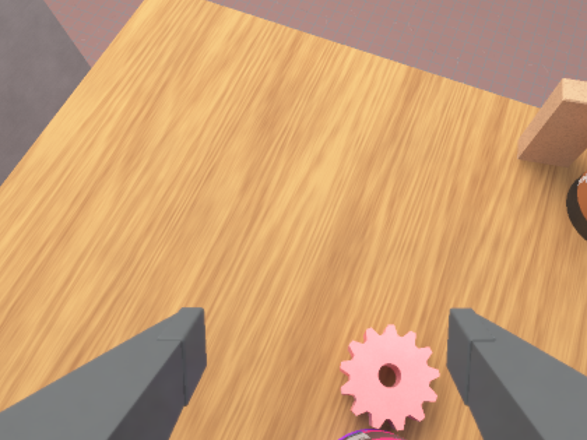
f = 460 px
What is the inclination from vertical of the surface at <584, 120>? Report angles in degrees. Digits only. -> 0
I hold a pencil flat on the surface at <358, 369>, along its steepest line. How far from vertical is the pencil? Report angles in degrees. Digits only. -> 90
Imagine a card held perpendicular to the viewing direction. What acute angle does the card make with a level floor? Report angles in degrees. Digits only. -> 22
